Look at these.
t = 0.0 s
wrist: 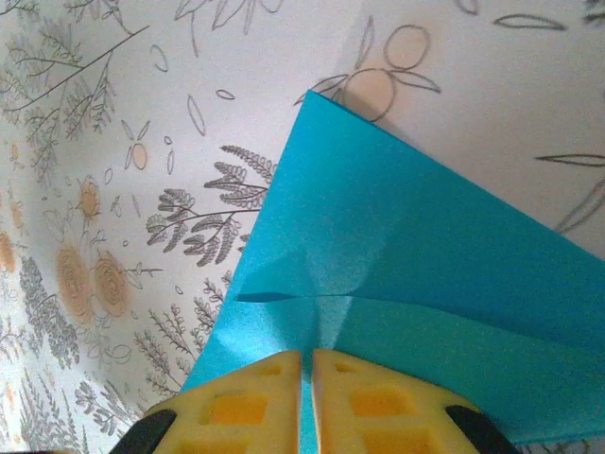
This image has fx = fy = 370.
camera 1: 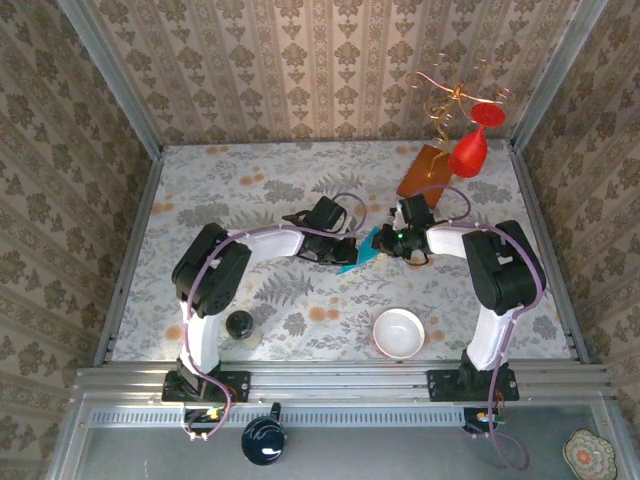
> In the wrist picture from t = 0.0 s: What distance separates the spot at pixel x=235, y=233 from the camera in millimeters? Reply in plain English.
It's 105 mm away.
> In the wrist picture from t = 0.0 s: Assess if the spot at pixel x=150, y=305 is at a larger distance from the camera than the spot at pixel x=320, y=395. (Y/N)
Y
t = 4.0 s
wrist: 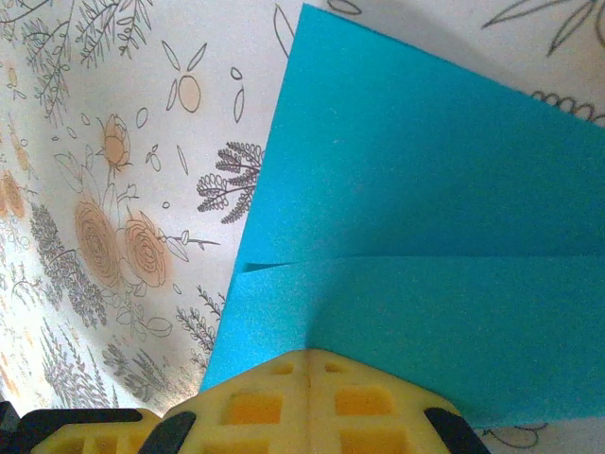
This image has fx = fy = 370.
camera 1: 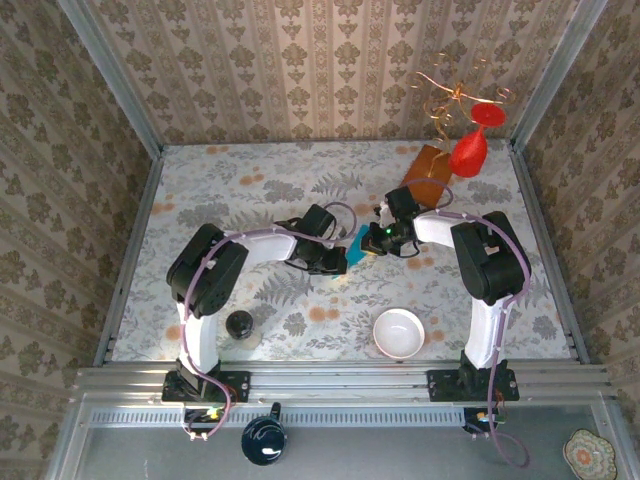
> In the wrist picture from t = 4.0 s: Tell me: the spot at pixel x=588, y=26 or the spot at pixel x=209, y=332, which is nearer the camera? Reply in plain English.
That would be the spot at pixel x=588, y=26.
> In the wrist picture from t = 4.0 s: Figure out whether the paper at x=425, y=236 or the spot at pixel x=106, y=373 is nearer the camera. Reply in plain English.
The paper at x=425, y=236 is closest.
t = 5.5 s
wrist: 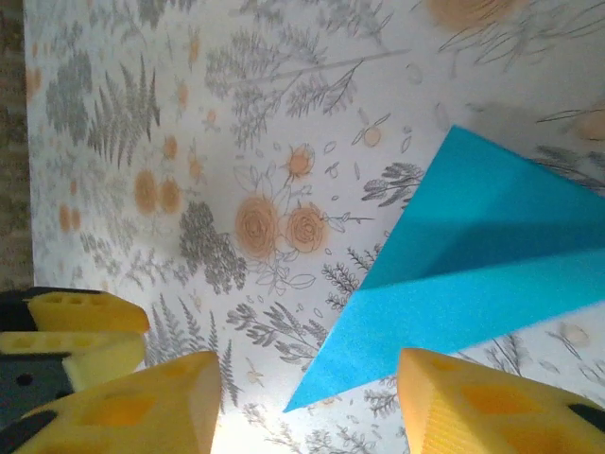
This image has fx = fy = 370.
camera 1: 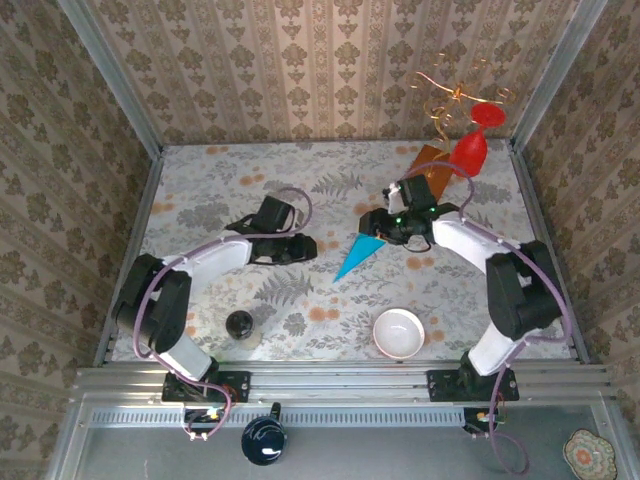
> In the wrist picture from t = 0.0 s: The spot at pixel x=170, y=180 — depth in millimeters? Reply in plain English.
About 120 mm from the camera.
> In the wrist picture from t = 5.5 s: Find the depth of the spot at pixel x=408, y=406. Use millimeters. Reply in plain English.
About 86 mm from the camera.
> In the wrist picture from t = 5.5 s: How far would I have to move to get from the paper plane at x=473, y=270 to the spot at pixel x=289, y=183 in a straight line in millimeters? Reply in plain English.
I'd say 114 mm.
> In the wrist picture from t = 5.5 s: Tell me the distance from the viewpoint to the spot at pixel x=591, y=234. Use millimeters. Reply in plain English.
That's 126 mm.
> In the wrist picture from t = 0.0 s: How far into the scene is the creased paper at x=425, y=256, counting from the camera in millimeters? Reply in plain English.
It's roughly 70 mm from the lens.
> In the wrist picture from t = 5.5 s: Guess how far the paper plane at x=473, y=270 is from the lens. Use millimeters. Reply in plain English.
The camera is 149 mm from the paper plane at x=473, y=270.
